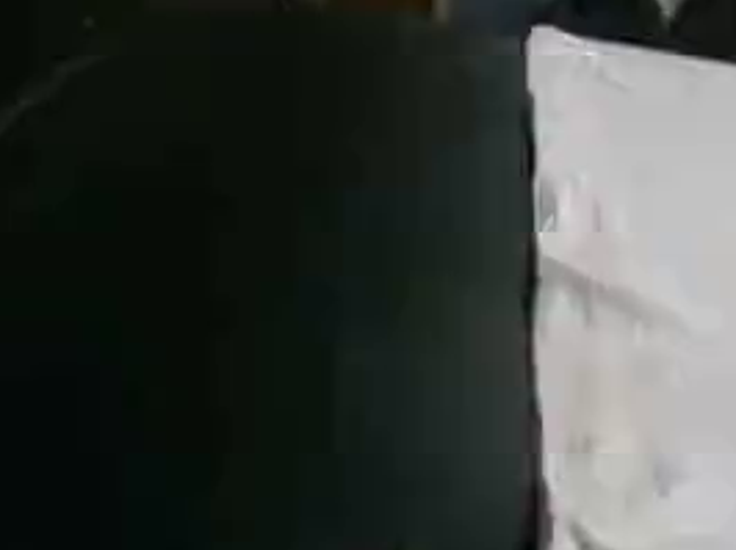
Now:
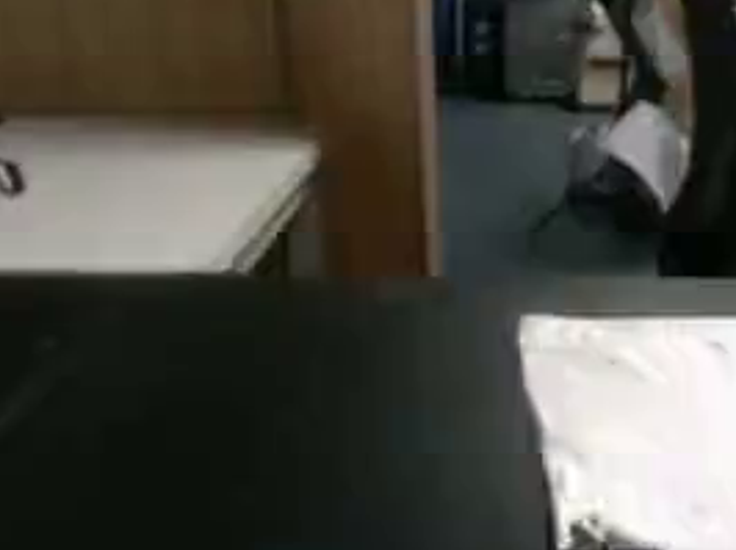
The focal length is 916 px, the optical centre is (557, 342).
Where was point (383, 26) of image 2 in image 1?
out of view
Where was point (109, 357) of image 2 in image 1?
[146, 44]
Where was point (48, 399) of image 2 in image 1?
[94, 70]
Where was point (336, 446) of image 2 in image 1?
[359, 143]
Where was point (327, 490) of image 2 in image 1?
[352, 175]
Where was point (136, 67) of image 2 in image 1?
out of view
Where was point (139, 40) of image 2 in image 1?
out of view
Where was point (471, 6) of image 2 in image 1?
out of view
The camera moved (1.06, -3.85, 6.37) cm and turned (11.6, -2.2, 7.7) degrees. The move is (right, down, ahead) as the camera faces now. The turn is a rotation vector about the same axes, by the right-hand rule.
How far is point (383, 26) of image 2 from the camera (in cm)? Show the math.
Same point in image 1: out of view, so can't triangulate
Depth ~ 101.1 cm
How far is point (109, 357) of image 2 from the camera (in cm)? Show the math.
Same point in image 1: (146, 44)
Lens distortion: small
With the camera's turn undone = (146, 44) rotated by (-11.6, 2.2, -7.7) degrees = (180, 293)
Parallax in x = 180 - 109 = 71 px
Pixels from centre = 180 - 557 = -377 px
Depth = (focal length * move right - pixels from centre * move ahead) / parallax = (916 * 1.06 - (-377) * 6.37) / 71 = (970.96 - (-2401.49)) / 71 = 3372.45 / 71 = 47.5 cm
